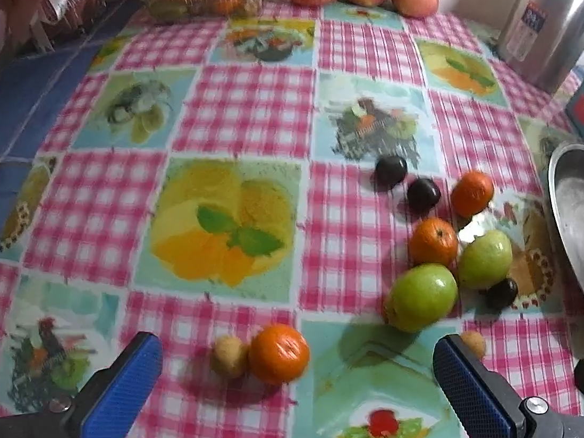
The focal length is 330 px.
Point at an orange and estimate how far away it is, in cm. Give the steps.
Location: (279, 352)
Edge pixels: (251, 341), (305, 368)
Span in pixels = sqrt((305 - 251)**2 + (368 - 341)**2) = 60 px
Physical span ~ 3.2 cm
Depth = focal length * physical span / span in pixels = 330 * 3.2 / 60 = 17.6 cm
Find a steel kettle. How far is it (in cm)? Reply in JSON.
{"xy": [542, 43], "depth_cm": 29.1}
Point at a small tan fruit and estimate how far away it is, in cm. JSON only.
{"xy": [229, 357], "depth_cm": 17.0}
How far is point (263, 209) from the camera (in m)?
0.237
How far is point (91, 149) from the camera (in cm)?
24.5
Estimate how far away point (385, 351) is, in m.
0.200
